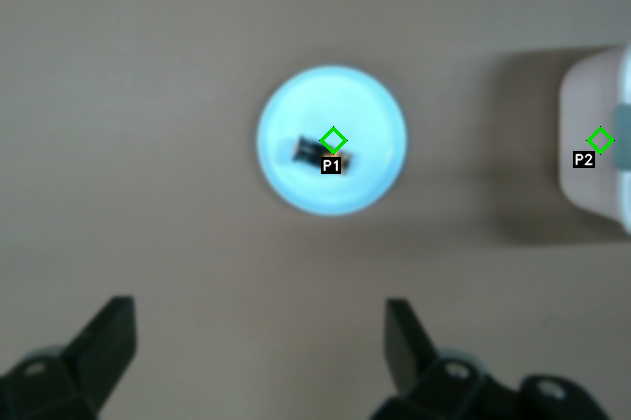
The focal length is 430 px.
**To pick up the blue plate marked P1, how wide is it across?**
18.8 centimeters

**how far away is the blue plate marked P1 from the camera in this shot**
54.9 centimeters

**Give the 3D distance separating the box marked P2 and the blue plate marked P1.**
29.5 centimeters

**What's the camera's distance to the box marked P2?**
45.4 centimeters

